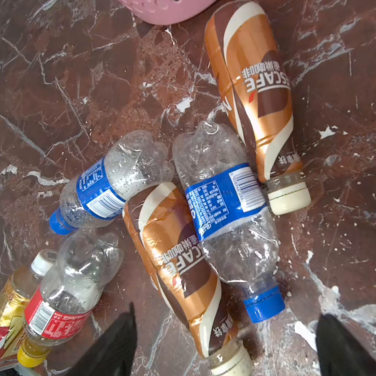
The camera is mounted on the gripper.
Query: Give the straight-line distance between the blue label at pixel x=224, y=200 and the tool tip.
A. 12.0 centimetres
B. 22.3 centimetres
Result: A
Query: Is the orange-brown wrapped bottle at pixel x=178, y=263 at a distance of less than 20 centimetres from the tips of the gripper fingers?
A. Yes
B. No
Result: A
